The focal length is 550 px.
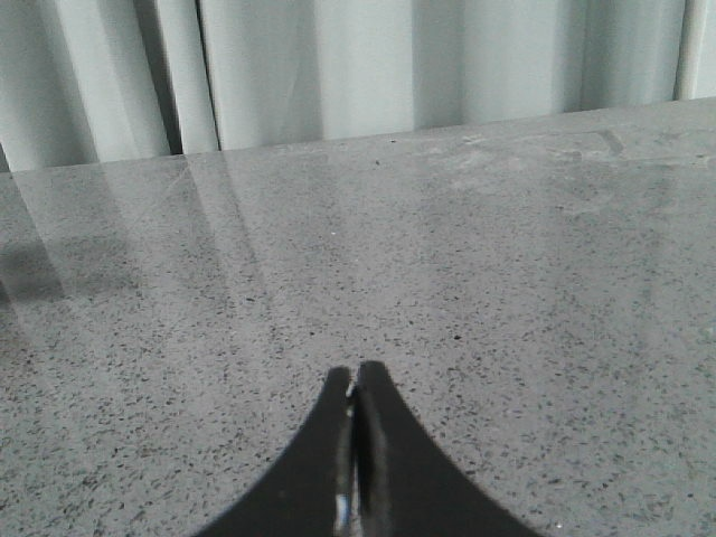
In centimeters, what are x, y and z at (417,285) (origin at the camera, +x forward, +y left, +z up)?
(32.1, -3.7, -1.8)

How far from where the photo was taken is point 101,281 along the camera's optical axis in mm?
370

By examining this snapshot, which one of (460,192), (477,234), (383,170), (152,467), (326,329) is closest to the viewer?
(152,467)

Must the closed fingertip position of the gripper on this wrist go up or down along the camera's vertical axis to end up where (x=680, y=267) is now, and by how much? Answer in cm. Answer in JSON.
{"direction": "up", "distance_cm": 2.5}

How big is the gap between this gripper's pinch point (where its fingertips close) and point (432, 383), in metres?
0.133

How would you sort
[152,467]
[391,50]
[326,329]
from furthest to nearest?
1. [391,50]
2. [326,329]
3. [152,467]

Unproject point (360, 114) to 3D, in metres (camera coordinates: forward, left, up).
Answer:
(0.648, -0.008, 0.166)

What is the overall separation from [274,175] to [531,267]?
297mm

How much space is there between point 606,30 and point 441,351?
533 millimetres

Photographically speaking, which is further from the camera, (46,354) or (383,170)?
(383,170)

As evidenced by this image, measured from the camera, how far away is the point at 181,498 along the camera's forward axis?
0.202 meters

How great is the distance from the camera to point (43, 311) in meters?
0.341

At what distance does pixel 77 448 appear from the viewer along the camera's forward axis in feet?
0.757

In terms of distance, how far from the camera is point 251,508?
0.218ft

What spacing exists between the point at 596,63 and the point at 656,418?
0.549 meters

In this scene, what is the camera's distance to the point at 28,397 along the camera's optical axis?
0.265 metres

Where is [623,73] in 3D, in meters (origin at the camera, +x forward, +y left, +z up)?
(0.639, -0.309, 0.209)

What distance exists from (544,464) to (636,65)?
577 mm

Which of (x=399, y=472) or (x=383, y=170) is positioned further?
(x=383, y=170)

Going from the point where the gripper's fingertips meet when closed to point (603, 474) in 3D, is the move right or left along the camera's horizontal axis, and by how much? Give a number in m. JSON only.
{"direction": "right", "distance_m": 0.083}

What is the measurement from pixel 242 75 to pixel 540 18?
0.332 metres

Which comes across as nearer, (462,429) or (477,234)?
(462,429)

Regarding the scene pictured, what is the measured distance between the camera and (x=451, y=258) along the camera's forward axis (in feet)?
1.138

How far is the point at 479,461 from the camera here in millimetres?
202

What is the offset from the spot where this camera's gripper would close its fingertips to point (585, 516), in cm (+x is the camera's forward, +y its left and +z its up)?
(6.2, -7.1, -5.2)

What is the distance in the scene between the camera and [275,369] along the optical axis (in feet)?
0.864

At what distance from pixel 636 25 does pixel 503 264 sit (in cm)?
43.8
